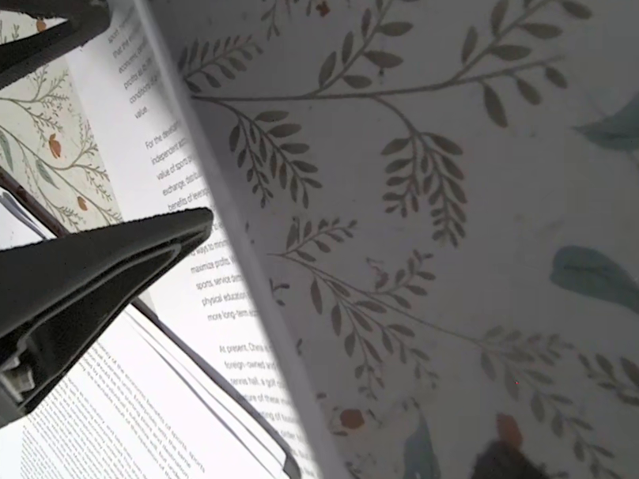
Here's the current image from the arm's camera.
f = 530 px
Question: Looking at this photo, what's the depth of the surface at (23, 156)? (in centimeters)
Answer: Approx. 26.9 centimeters

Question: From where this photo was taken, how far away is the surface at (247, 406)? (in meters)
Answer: Approx. 0.218 meters

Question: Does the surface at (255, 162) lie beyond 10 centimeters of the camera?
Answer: Yes

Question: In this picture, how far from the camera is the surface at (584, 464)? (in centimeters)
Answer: Approx. 15.1 centimeters

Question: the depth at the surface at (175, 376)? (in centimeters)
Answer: Approx. 23.7 centimeters

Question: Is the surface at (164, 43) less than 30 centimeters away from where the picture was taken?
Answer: Yes

